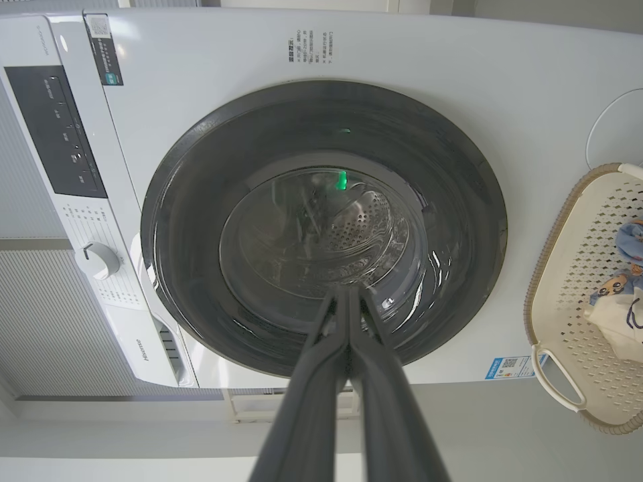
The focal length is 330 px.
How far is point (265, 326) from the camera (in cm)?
52.1
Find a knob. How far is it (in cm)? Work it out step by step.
Pixel: (96, 258)
Opposite edges: (85, 245), (109, 276)
Apparent size = √((109 - 85)² + (276 - 245)²) = 39 px
Physical size ≈ 5.1 cm
Distance from the camera = focal length · physical size / apparent size = 330 · 5.1 / 39 = 43.2 cm
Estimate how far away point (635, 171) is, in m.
0.318
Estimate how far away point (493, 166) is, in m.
0.403
